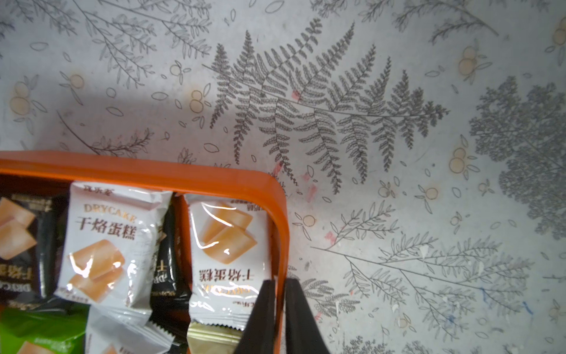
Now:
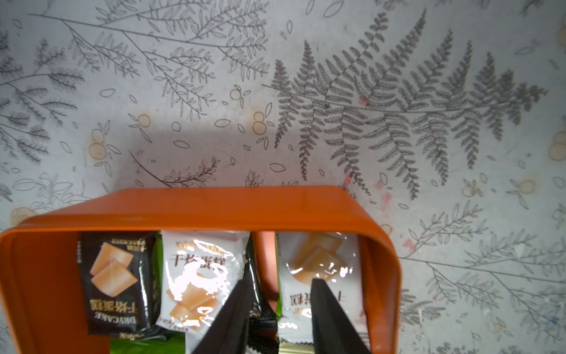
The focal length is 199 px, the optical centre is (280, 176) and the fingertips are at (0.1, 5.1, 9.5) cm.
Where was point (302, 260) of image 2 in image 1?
[213, 234]
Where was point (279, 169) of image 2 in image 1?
[212, 150]
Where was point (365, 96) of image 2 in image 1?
[297, 92]
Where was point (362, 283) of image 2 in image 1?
[271, 265]
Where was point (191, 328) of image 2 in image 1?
[91, 298]
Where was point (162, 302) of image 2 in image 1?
[62, 268]
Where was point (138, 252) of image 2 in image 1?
[41, 211]
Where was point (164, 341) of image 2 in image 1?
[64, 315]
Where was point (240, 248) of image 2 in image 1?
[154, 218]
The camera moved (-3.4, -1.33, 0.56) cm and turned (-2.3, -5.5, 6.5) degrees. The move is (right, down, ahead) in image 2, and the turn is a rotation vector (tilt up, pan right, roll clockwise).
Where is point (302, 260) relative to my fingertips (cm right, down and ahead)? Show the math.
Match in image 1: (213, 234)
Lens distortion: small
Corrected for the turn = (213, 234) rotated by (2.3, 5.5, -6.5) degrees = (240, 230)
Parallax in x = 240 - 302 = -62 px
Pixels from centre = 240 - 280 = -40 px
Depth = (focal length * move right - pixels from centre * move ahead) / parallax = (199 * (-3.4) - (-40) * 0.56) / (-62) = (-676.6 - (-22.4)) / (-62) = -654.2 / (-62) = 10.6 cm
Right of the camera ~ 1.2 cm
Down from the camera ~ 4.2 cm
Offset = (right, down, depth) - fingertips = (1.2, 4.2, 10.6) - (0.1, 5.1, 9.5) = (1.1, -0.9, 1.1) cm
Would closing now pinch that exact spot? maybe
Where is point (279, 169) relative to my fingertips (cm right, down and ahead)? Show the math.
Match in image 1: (212, 150)
Lens distortion: small
Corrected for the turn = (212, 150) rotated by (2.3, 5.5, -6.5) degrees = (230, 149)
Parallax in x = 230 - 279 = -49 px
Pixels from centre = 230 - 280 = -50 px
Depth = (focal length * move right - pixels from centre * move ahead) / parallax = (199 * (-3.4) - (-50) * 0.56) / (-49) = (-676.6 - (-28)) / (-49) = -648.6 / (-49) = 13.2 cm
Right of the camera = (x - centre x) * depth / focal length = (279 - 280) * 13.2 / 199 = -0.1 cm
Down from the camera = (y - centre y) * depth / focal length = (169 - 176) * 13.2 / 199 = -0.5 cm
Offset = (right, down, depth) - fingertips = (-0.1, -0.5, 13.2) - (0.1, 5.1, 9.5) = (-0.2, -5.6, 3.7) cm
Would closing now pinch that exact spot? no
